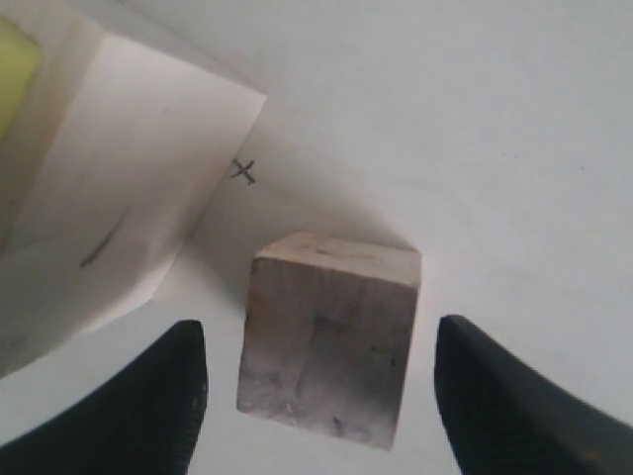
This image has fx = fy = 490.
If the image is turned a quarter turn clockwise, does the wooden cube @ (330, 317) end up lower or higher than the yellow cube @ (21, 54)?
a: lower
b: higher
a: lower
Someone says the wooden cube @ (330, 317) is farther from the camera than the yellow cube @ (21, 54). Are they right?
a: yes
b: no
a: yes
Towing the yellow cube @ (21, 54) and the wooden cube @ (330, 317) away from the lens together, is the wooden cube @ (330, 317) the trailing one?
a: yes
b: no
b: no
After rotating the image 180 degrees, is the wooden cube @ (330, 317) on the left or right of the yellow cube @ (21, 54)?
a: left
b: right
a: left
